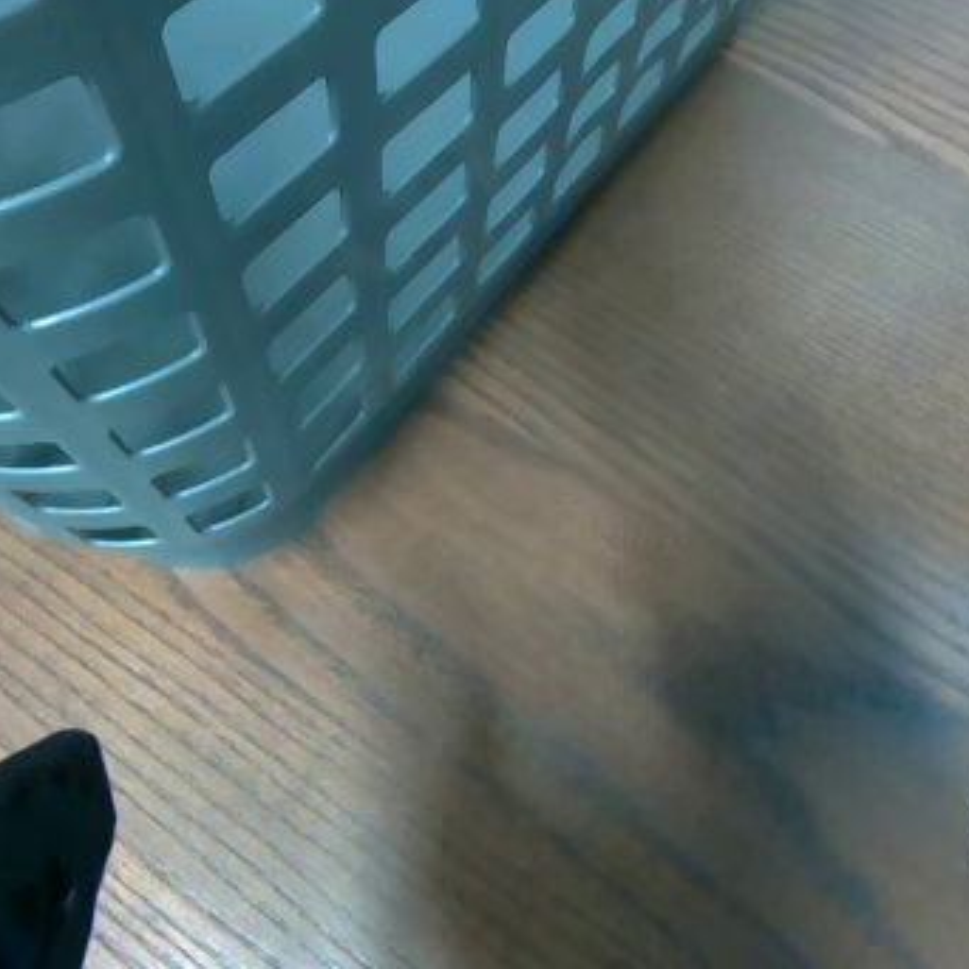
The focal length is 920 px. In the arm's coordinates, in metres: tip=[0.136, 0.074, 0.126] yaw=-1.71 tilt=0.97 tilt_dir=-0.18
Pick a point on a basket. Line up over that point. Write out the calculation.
Basket: at (114, 202)
Going straight down, the gripper lands at: (504, 892)
Offset right in the image: about -0.051 m
Offset up in the image: about 0.062 m
Image right, in the arm's axes = (cos(yaw), sin(yaw)) = (cos(-1.71), sin(-1.71)) = (-0.139, -0.990)
Image up, in the arm's axes = (-sin(yaw), cos(yaw)) = (0.990, -0.139)
Move = offset right * image right + offset up * image up = -0.051 * (-0.139, -0.990) + 0.062 * (0.990, -0.139) = (0.068, 0.042) m
Goal = tip + move = (0.136, 0.074) + (0.068, 0.042) = (0.204, 0.116) m
Distance to move = sqrt(0.068^2 + 0.042^2) = 0.080 m
Already lined up (within 0.02 m)? 0.080 >= 0.02, so no
